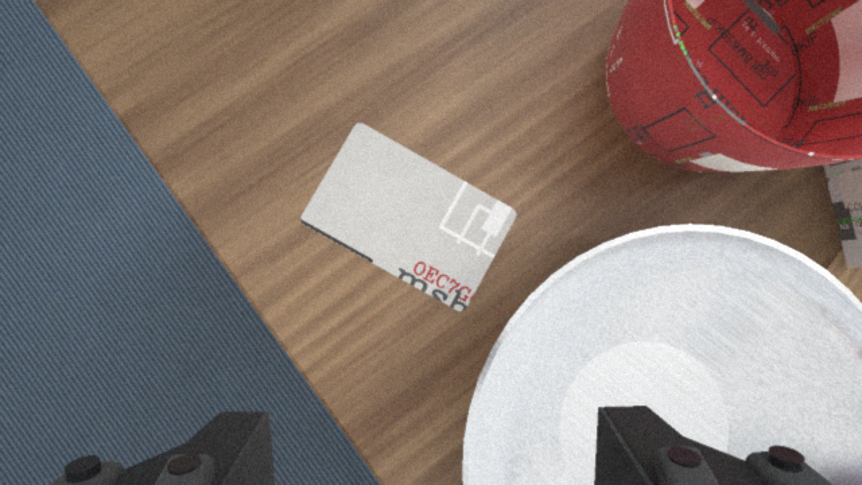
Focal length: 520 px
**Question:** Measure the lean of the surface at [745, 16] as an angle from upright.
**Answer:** about 90 degrees

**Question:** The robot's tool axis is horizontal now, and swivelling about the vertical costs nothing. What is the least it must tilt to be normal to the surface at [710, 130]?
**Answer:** about 5 degrees

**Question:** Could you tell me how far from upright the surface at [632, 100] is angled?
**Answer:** about 10 degrees

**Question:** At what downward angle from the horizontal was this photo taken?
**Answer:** about 85 degrees

